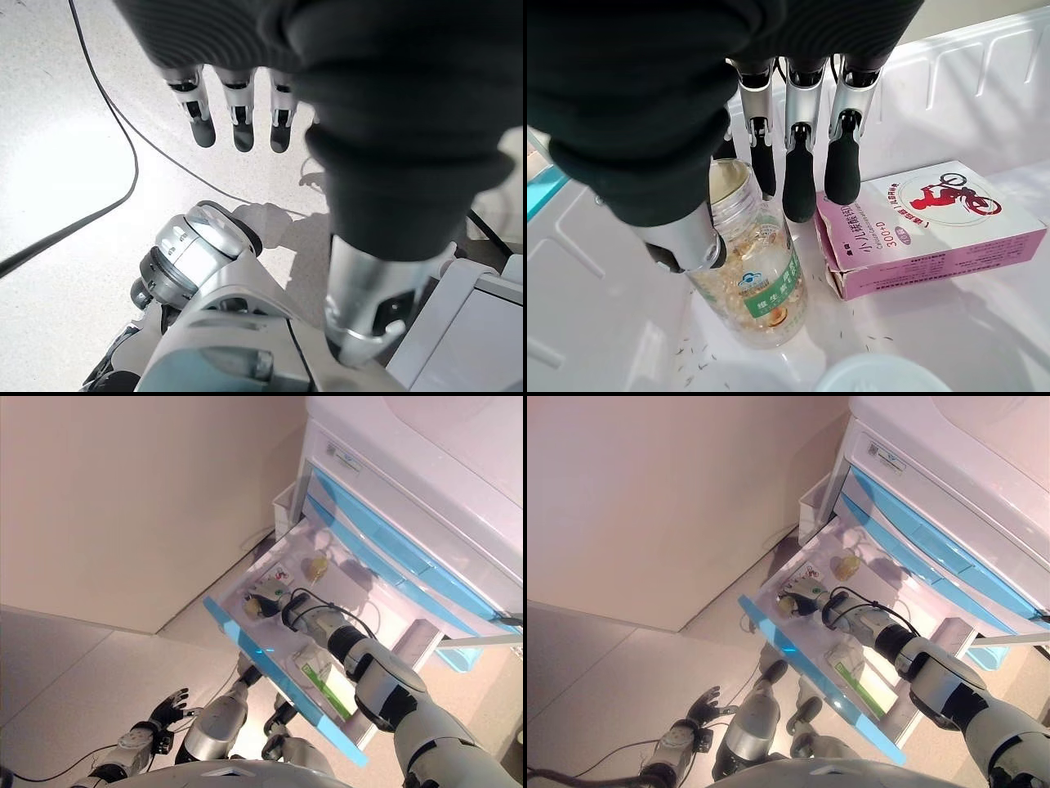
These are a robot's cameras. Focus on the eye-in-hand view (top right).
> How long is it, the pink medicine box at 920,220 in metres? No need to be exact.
0.11 m
